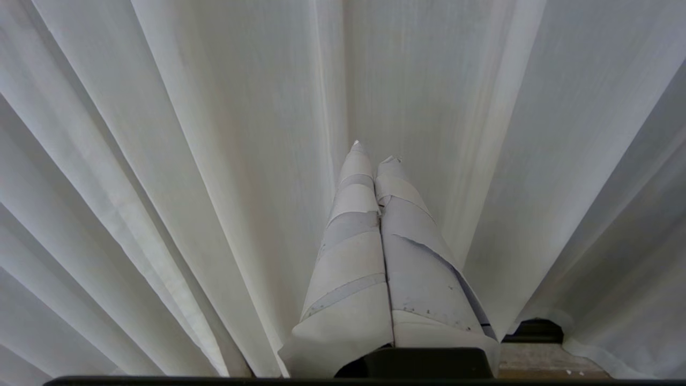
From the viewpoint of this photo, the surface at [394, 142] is 19.0 in away.
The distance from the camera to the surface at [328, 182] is 20.2 in.
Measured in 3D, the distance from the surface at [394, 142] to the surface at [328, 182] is 4.4 in.
